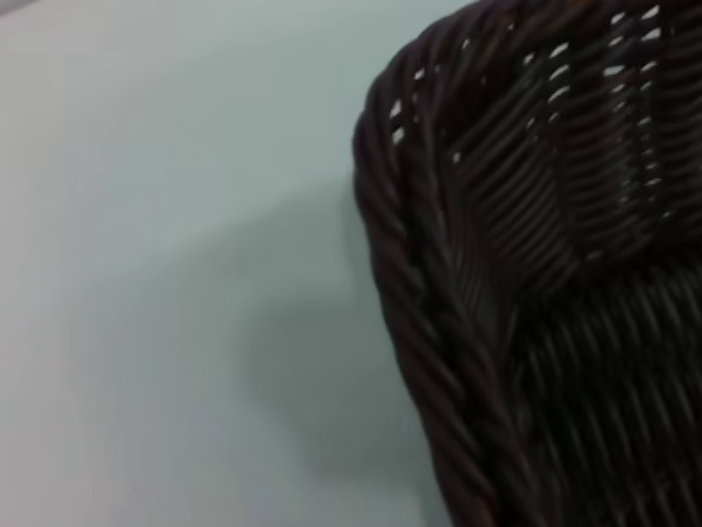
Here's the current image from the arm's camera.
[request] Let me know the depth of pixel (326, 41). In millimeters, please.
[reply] 495
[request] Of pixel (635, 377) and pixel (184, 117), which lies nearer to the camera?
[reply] pixel (635, 377)
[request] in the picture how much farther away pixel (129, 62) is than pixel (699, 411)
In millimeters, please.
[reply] 113
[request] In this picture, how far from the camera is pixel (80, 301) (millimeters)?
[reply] 461
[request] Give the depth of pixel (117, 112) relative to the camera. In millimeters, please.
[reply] 497
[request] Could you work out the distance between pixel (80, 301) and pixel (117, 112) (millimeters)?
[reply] 93
